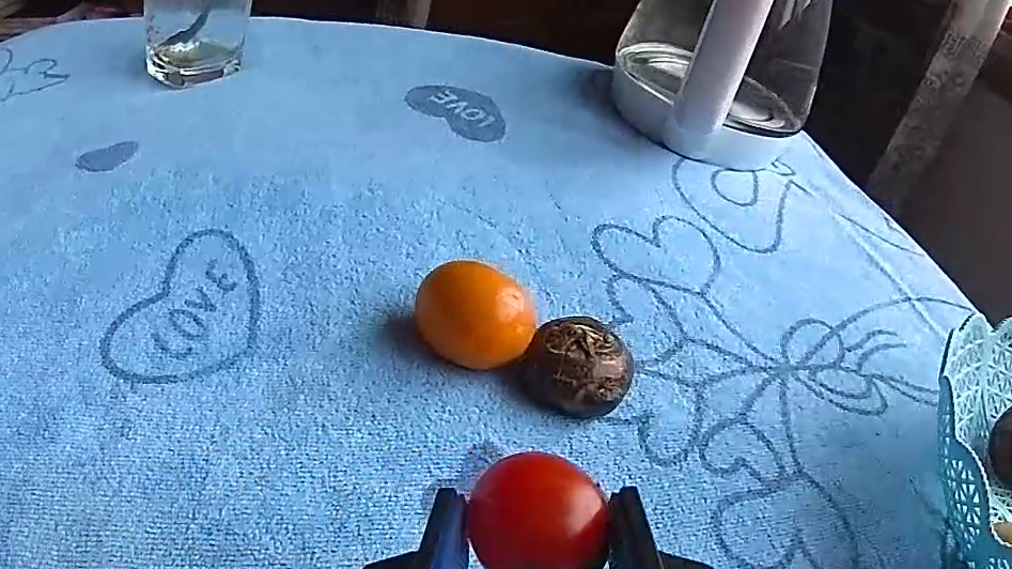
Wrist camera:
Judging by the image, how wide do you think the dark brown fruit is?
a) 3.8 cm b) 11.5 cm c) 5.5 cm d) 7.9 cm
a)
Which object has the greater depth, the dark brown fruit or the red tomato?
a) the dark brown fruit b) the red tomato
a)
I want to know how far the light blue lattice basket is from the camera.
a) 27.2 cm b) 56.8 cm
a)
